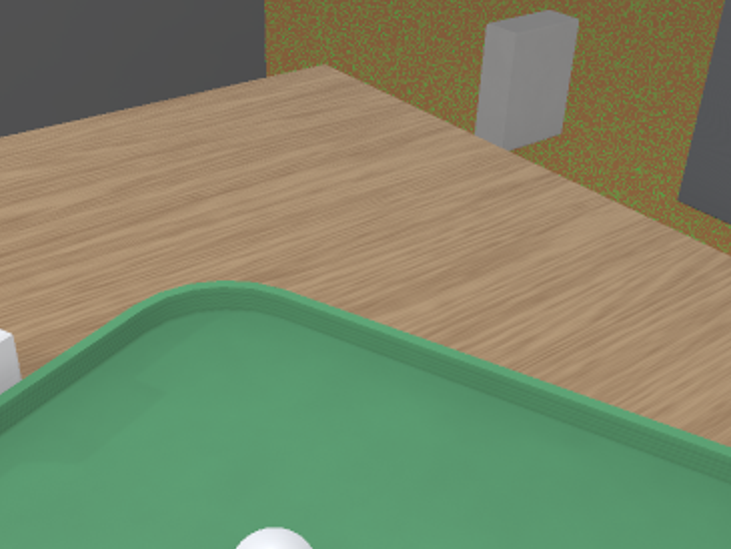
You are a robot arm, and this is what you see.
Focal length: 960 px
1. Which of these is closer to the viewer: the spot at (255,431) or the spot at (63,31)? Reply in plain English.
Between the spot at (63,31) and the spot at (255,431), the nearer to the camera turns out to be the spot at (255,431).
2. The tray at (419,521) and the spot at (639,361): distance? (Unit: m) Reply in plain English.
The Euclidean distance from the tray at (419,521) to the spot at (639,361) measures 0.142 m.
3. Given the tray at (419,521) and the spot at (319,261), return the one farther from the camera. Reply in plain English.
Comparing the tray at (419,521) with the spot at (319,261), the object at greater depth is the spot at (319,261).
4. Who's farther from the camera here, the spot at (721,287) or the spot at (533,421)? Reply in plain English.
Of the spot at (721,287) and the spot at (533,421), the one sitting further away is the spot at (721,287).
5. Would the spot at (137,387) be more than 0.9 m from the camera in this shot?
No
